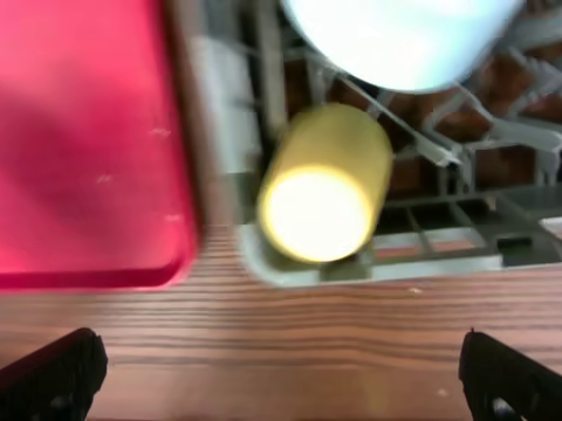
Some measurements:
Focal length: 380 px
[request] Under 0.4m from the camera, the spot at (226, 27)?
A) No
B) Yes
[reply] B)
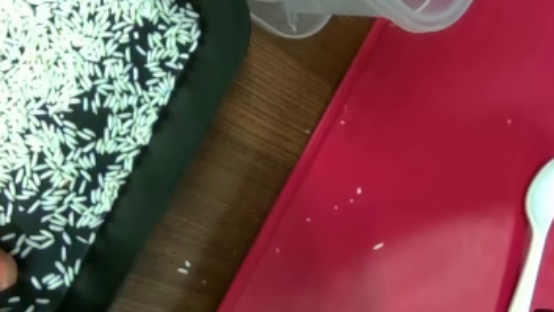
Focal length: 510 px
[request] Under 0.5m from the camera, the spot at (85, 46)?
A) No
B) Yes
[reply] B)
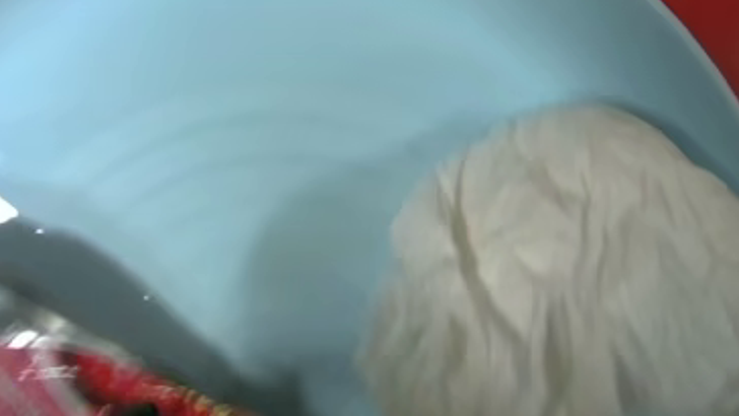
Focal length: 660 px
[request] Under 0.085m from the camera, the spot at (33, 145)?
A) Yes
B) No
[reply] B)
